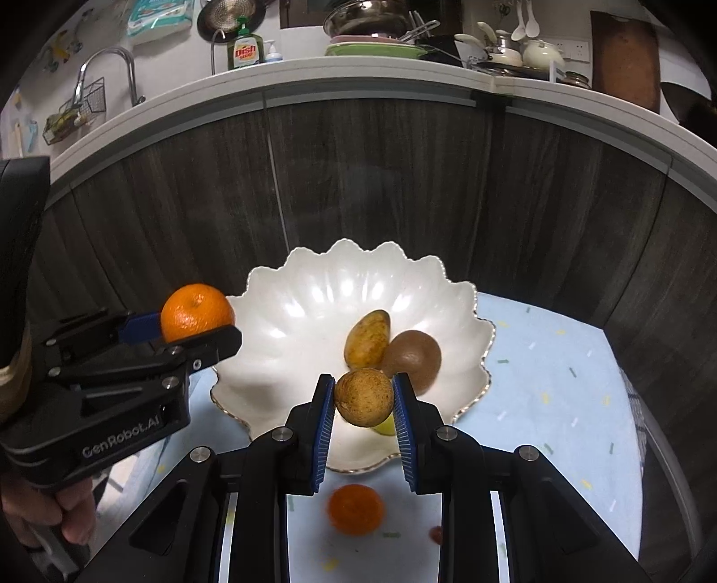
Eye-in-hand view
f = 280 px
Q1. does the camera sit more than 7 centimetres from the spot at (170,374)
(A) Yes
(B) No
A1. A

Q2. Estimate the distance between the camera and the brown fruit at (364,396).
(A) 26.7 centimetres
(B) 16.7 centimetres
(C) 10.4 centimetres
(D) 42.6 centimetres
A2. C

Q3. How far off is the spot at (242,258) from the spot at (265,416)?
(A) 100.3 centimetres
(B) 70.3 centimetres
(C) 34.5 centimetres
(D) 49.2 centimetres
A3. C

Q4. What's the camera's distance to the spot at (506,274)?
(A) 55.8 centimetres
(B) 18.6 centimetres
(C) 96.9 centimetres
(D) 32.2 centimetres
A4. A

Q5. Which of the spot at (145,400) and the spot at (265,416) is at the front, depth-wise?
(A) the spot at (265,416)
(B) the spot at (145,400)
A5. B

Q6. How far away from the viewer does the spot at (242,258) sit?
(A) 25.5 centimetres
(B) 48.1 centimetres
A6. B

